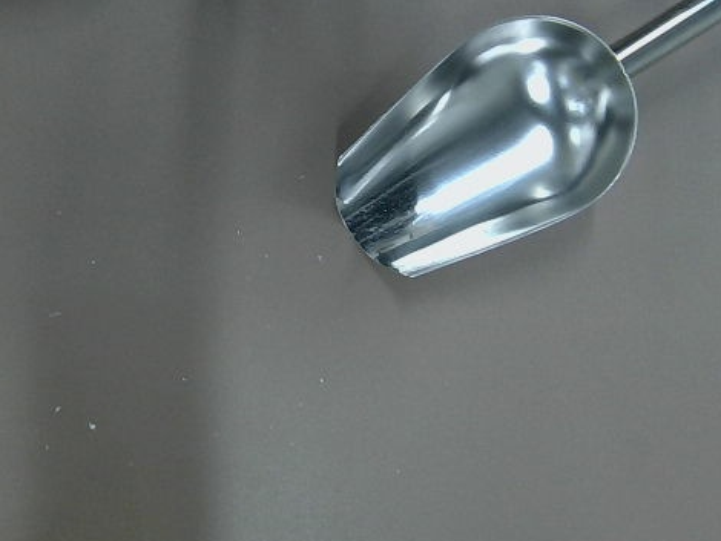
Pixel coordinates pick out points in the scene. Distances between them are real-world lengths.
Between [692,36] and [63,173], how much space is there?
312 mm

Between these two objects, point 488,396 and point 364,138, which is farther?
point 488,396

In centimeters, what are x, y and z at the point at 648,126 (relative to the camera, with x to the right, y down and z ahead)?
(15.0, -7.6, 37.3)

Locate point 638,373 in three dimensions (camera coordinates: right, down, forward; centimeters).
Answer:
(14.4, 5.3, 37.7)

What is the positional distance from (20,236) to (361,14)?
20.6cm

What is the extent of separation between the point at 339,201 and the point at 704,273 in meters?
0.195

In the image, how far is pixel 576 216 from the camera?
37.2 centimetres

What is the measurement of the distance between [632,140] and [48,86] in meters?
0.285

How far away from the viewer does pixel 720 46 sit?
375 mm

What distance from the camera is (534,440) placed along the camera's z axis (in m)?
0.374

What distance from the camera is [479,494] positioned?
37.3cm

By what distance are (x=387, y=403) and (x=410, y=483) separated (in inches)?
1.66

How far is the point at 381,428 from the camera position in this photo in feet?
1.207

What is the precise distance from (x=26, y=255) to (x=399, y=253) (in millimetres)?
186

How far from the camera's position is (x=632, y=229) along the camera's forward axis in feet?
1.228

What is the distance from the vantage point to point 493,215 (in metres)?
0.344

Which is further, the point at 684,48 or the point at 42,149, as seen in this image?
the point at 684,48

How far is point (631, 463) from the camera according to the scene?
379mm

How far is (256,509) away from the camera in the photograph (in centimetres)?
36.4

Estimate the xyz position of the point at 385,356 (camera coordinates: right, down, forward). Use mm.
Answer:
(13, 44, 367)
